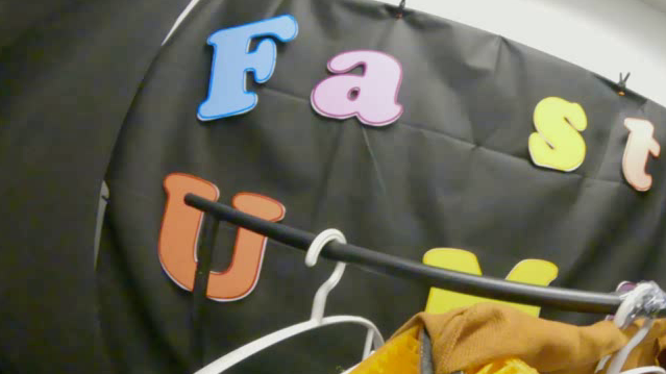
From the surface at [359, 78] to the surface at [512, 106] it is 0.374 meters.
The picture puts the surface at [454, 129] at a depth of 0.701 meters.
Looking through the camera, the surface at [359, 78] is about 0.741 meters away.
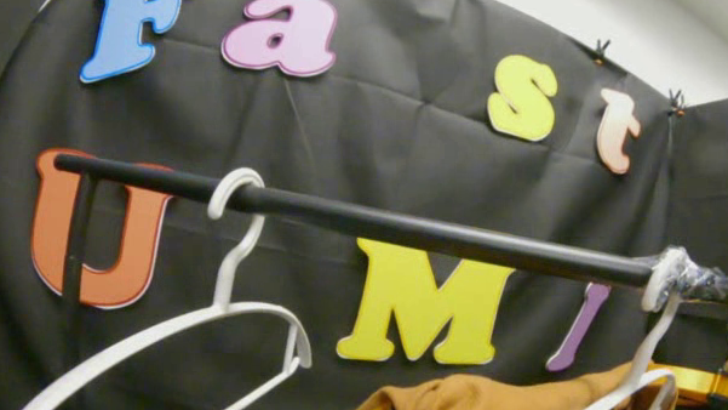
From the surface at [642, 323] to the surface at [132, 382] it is 1.124 meters.
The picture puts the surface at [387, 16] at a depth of 0.698 meters.
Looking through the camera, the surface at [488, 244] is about 0.168 meters away.
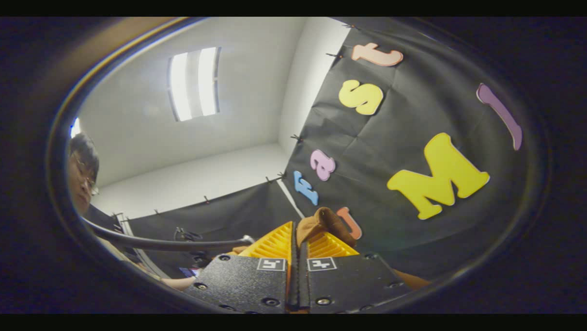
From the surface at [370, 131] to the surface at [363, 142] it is 0.072 meters.
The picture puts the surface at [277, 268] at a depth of 0.059 meters.
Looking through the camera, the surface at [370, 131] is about 0.530 meters away.
